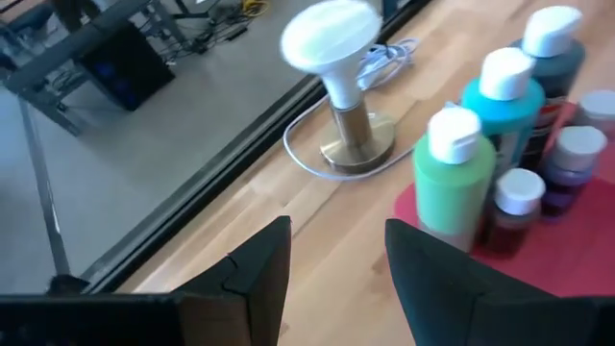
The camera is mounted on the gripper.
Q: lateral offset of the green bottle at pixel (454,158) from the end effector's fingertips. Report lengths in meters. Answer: 0.075 meters to the right
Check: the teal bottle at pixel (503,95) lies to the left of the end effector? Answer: nope
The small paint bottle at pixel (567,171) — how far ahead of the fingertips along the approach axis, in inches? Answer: 4.8 inches
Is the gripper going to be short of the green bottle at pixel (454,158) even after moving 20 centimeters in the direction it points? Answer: nope
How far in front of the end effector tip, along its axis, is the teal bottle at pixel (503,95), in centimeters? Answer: 11.0 centimeters
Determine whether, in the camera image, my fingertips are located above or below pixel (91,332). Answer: above
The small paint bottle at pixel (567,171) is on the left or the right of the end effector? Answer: right
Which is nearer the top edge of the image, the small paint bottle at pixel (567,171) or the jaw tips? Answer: the small paint bottle at pixel (567,171)
